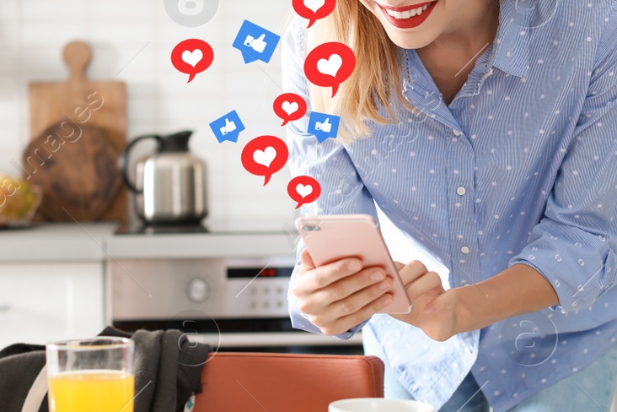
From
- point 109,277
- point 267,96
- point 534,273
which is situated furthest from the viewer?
point 267,96

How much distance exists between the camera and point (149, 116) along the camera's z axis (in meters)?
3.04

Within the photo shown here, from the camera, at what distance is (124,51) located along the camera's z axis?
303 cm

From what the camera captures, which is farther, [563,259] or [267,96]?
[267,96]

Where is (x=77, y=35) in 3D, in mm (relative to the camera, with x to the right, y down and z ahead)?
(-576, -426, 3034)

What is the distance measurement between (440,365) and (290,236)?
1068 millimetres

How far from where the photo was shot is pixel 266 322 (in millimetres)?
2495

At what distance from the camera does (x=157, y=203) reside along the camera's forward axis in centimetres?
268

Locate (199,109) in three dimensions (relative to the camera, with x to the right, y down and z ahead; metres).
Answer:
(-0.27, -0.24, 3.02)

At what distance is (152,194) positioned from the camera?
2684mm

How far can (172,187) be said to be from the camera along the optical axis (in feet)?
8.82

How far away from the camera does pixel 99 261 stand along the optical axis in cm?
248

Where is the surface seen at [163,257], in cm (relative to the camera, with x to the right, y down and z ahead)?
(-30, 10, 249)

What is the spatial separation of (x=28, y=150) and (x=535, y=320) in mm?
1875

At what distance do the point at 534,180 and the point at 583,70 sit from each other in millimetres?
148

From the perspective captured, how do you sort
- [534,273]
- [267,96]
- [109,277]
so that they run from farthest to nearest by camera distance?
[267,96] > [109,277] > [534,273]

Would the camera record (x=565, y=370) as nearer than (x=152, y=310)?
Yes

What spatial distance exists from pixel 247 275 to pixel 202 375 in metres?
1.07

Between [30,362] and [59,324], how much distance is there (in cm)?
106

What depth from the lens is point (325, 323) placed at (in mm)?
1261

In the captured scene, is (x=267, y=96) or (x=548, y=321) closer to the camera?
(x=548, y=321)

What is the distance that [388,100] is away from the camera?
4.79ft

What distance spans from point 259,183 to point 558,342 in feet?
5.43
